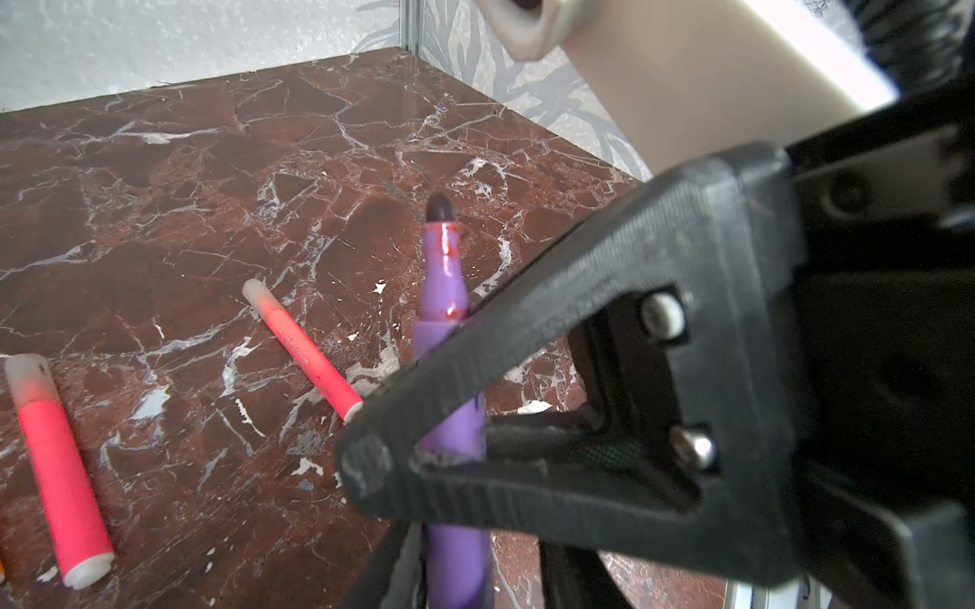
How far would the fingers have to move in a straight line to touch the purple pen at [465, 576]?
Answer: The purple pen at [465, 576] is 18 mm away.
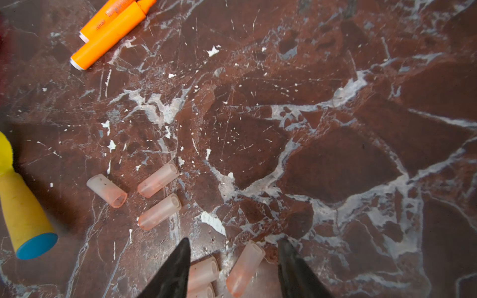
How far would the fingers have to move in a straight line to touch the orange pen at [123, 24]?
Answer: The orange pen at [123, 24] is 239 mm away.
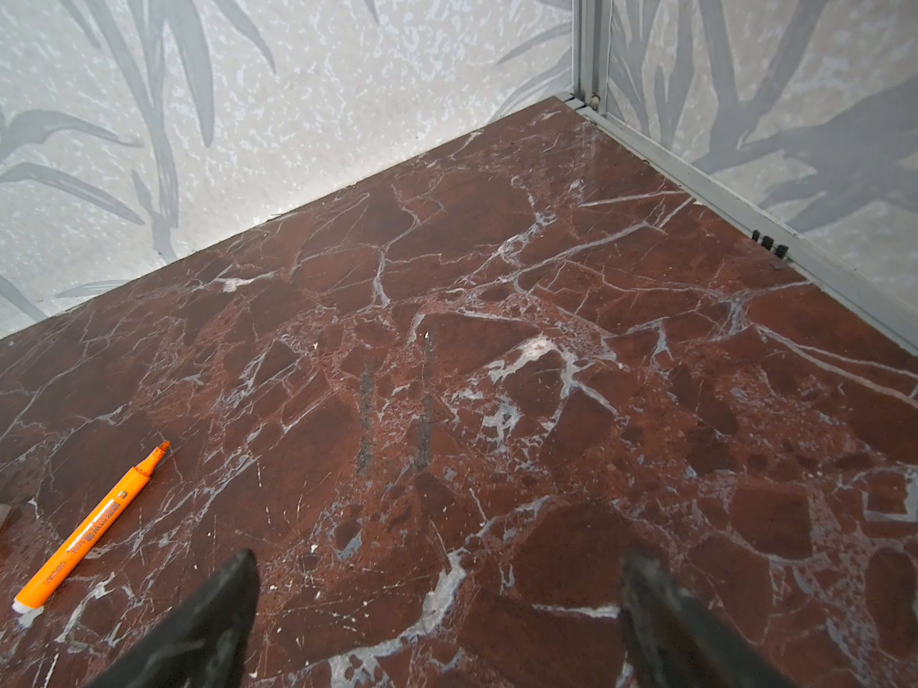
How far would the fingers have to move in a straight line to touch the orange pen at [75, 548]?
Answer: The orange pen at [75, 548] is 318 mm away.
